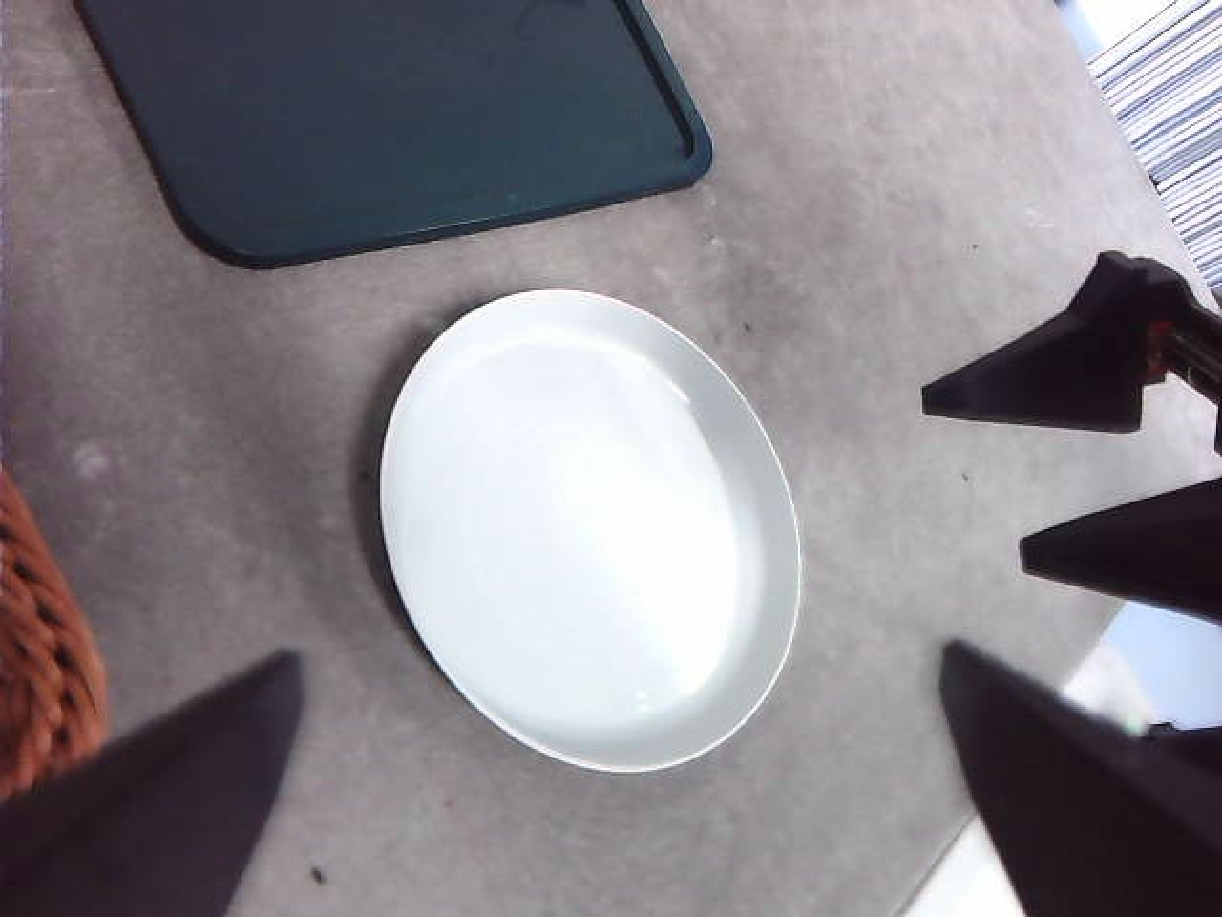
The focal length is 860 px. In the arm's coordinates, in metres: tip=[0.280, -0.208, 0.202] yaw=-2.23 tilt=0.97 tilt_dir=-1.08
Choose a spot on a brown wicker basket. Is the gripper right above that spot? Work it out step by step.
Brown wicker basket: pixel (52, 679)
Where the gripper would land: (322, 808)
Offset right in the picture ≈ -0.073 m
Offset up in the picture ≈ 0.012 m
Picture right, in the arm's axes = (cos(yaw), sin(yaw)) = (cos(-2.23), sin(-2.23)) = (-0.612, -0.790)
Picture up, in the arm's axes = (-sin(yaw), cos(yaw)) = (0.790, -0.612)
Move = offset right × picture right + offset up × picture up = -0.073 × (-0.612, -0.790) + 0.012 × (0.790, -0.612) = (0.054, 0.050) m
New position = tip + move = (0.280, -0.208) + (0.054, 0.050) = (0.334, -0.158) m
Distance to move = √(0.054² + 0.050²) = 0.074 m
Lined up (within 0.02 m)? 0.074 ≥ 0.02, so no
